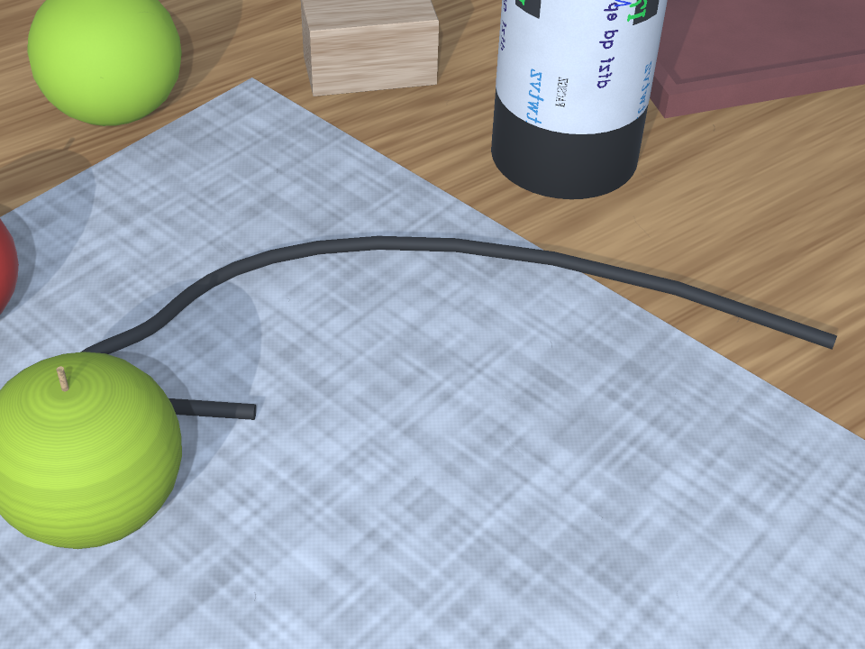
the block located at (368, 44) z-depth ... 26.2 in
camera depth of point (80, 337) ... 21.7 in
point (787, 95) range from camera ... 27.2 in
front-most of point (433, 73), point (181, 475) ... point (181, 475)
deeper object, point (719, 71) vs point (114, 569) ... point (719, 71)
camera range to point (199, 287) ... 22.3 in
